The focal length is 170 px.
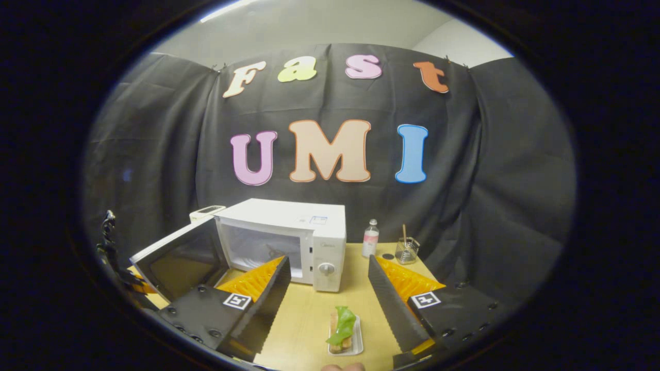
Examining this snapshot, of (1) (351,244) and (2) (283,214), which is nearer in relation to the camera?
(2) (283,214)

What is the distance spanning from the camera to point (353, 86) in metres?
0.637

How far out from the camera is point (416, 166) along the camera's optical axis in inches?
26.49

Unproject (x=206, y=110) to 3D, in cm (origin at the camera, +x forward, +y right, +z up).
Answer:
(69.7, -80.2, 57.4)

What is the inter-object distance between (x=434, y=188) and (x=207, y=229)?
3.006ft

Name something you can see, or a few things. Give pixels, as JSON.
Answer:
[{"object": "sandwich", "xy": [343, 330]}]

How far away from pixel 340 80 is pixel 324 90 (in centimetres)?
10.8

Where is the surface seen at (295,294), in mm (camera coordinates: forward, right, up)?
(399, -111, -370)

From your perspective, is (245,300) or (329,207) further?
(329,207)

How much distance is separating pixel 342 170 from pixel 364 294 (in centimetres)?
55.7

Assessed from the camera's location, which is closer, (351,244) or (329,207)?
(329,207)

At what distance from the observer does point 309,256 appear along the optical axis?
0.420 metres

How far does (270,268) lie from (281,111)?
0.793 metres

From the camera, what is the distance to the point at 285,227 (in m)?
0.399

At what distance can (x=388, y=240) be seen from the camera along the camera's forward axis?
74.5cm

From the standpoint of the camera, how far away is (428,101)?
597 mm

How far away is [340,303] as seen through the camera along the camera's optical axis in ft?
1.228

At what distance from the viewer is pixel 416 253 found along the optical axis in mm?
566
